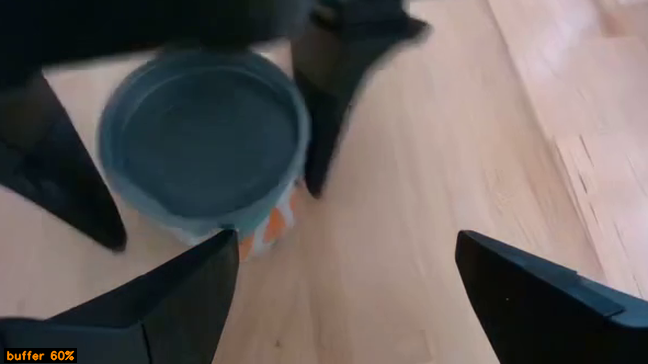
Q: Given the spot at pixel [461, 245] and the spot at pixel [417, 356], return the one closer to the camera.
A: The spot at pixel [461, 245].
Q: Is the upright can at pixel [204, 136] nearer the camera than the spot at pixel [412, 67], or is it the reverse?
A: The upright can at pixel [204, 136].
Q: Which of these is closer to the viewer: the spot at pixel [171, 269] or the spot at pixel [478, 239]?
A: The spot at pixel [171, 269].
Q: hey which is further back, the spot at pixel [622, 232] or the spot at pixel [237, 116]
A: The spot at pixel [622, 232].
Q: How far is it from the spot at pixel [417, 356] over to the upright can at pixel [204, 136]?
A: 11.9 cm.
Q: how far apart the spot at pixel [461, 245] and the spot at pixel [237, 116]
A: 8.2 cm.
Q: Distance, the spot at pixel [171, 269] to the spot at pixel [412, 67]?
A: 16.6 cm.
